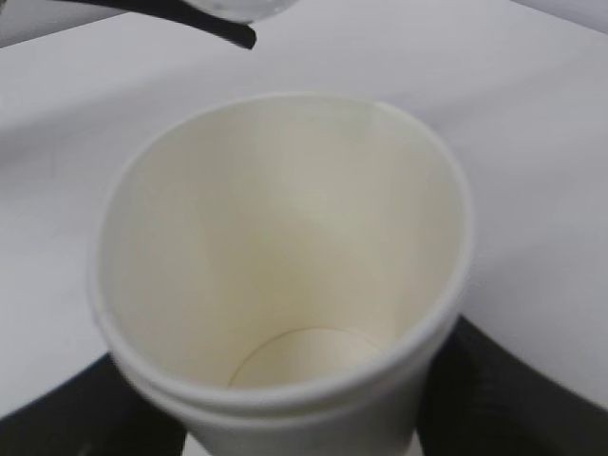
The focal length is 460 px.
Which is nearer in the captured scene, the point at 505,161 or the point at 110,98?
the point at 505,161

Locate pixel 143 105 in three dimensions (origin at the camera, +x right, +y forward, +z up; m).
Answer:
(-0.141, 0.407, 0.091)

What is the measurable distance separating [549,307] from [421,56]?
0.872ft

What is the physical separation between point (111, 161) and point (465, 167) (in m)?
0.246

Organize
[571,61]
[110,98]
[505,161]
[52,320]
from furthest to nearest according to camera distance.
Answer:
[110,98] > [571,61] > [505,161] > [52,320]

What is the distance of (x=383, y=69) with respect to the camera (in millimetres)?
393

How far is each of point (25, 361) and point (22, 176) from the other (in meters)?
0.178

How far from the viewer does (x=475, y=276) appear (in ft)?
0.713

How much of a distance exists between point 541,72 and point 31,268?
0.368 meters

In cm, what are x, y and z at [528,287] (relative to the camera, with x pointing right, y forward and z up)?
(9.9, 21.0, -3.4)

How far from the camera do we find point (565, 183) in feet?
0.844

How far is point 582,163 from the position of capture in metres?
0.268

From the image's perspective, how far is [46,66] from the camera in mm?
521

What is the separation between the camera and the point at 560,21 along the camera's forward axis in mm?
415

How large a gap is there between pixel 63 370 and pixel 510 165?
25.7cm

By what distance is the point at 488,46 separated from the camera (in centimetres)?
39.7

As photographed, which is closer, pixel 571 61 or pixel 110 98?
pixel 571 61

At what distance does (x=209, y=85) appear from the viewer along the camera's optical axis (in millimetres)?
421

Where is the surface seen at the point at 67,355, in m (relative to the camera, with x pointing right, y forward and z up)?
(-0.110, 0.217, -0.067)

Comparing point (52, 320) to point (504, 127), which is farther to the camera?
point (504, 127)

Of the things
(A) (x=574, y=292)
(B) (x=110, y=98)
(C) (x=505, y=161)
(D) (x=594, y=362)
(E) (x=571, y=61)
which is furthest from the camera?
(B) (x=110, y=98)

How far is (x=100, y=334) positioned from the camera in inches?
8.81

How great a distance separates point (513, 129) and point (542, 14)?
0.198 meters
